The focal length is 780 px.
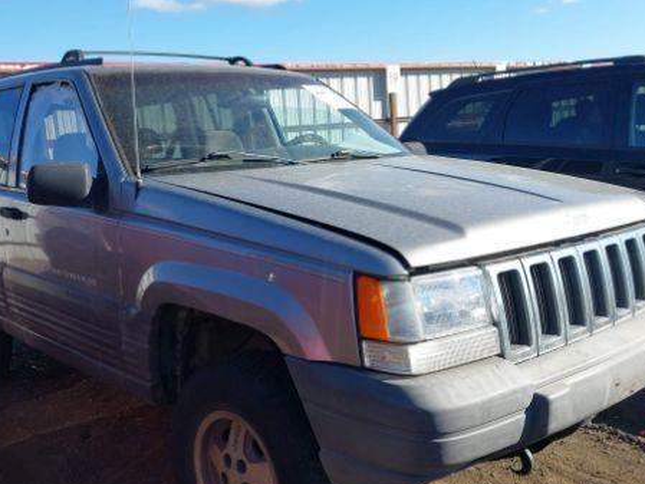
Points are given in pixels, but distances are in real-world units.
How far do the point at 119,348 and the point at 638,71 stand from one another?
432cm

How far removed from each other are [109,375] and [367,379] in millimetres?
1582

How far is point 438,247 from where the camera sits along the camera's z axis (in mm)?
2398

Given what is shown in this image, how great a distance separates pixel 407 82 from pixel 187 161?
1125cm

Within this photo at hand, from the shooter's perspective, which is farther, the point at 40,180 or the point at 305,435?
the point at 40,180

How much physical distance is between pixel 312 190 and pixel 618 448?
201cm

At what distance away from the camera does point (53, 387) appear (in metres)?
4.95

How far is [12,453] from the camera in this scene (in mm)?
3991

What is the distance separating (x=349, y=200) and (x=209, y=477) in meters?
1.16

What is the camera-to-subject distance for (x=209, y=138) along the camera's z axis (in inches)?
141

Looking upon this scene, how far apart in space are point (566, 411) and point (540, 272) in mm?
462

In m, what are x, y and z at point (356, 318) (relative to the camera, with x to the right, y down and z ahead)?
(0.10, 0.22, 2.31)

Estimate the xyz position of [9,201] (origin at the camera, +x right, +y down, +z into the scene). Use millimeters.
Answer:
(-1626, -210, 4017)

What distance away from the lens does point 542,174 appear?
358 centimetres

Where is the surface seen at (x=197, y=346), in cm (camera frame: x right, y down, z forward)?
(-51, 43, 315)

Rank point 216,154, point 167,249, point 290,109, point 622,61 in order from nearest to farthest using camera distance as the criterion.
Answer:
point 167,249
point 216,154
point 290,109
point 622,61

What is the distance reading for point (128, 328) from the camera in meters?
3.21

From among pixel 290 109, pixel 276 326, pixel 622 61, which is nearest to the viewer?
pixel 276 326

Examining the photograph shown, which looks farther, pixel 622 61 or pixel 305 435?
pixel 622 61

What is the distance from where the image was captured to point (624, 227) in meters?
3.08

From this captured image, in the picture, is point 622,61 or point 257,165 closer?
point 257,165

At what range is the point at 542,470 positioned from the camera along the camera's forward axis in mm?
3556

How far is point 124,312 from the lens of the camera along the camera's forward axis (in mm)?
3213
